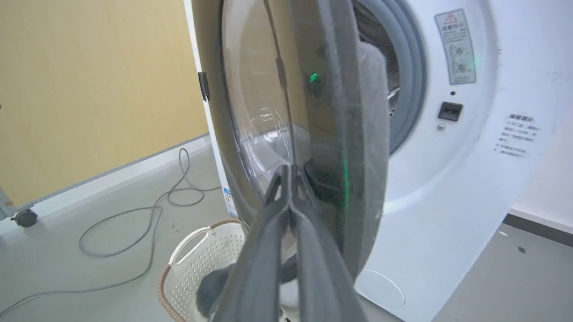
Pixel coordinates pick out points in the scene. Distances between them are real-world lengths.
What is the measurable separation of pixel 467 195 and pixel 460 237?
74mm

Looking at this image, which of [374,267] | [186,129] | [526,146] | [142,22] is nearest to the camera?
[526,146]

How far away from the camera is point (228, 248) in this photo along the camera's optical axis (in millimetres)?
588

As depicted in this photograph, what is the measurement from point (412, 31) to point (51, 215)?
1.248 m

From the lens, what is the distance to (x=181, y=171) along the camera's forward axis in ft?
3.468

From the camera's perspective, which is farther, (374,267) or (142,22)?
(142,22)

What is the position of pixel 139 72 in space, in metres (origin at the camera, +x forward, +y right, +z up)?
(0.883, -0.599, 0.362)

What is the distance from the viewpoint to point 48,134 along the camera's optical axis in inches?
28.75

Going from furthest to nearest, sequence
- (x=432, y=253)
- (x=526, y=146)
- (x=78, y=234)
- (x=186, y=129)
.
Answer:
1. (x=186, y=129)
2. (x=78, y=234)
3. (x=432, y=253)
4. (x=526, y=146)

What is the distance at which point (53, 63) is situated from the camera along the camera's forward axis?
67.8cm

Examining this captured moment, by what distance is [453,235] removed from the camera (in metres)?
0.317

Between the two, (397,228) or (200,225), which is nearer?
(397,228)

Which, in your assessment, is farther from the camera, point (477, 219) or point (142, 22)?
point (142, 22)

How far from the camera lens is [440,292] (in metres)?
0.374

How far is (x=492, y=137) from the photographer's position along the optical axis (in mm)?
239

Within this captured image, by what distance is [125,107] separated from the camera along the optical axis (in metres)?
0.890

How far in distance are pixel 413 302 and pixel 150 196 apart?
0.958m

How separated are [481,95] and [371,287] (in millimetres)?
430

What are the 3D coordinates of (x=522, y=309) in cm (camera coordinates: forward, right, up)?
(48.1, 57.0, -36.0)

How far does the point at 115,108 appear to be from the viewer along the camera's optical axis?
0.864 meters

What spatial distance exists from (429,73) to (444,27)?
0.164ft

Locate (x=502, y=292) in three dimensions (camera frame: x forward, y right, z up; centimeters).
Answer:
(52.1, 54.9, -33.5)

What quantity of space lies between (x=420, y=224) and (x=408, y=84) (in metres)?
0.215
